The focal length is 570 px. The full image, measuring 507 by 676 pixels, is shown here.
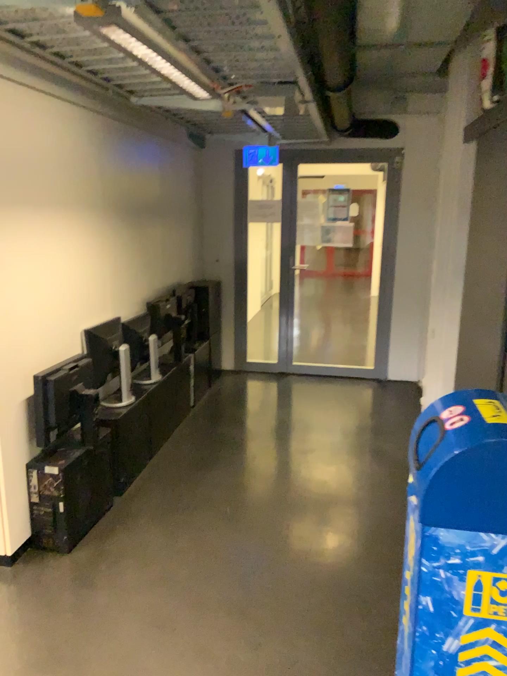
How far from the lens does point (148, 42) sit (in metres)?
1.84

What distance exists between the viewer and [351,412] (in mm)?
4465

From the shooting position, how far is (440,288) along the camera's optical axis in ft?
12.3

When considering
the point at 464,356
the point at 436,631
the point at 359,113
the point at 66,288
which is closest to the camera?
the point at 436,631

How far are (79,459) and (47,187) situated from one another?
1.28m

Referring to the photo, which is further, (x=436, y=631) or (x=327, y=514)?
(x=327, y=514)

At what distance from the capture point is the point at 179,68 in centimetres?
216

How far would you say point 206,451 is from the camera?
3.72 m

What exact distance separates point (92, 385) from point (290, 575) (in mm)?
1435

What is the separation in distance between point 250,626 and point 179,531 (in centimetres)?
73

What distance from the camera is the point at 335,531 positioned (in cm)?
283

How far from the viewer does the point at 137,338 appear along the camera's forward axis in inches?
142

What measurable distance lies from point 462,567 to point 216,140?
4033mm

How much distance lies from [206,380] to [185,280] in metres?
0.90

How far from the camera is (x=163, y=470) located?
3.45 meters

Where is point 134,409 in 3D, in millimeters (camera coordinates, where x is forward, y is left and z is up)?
(3416, 712, -476)

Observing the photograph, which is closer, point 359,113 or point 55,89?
point 55,89

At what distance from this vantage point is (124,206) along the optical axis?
11.6 ft

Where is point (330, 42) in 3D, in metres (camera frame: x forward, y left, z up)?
(2.26, -0.31, 1.15)

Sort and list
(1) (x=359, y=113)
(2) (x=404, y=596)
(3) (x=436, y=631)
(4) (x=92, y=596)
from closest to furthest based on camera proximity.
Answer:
(3) (x=436, y=631), (2) (x=404, y=596), (4) (x=92, y=596), (1) (x=359, y=113)

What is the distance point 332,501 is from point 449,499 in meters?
1.87

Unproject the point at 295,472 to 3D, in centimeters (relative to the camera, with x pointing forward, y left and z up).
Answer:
(345, -26, -87)

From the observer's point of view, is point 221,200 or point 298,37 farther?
point 221,200
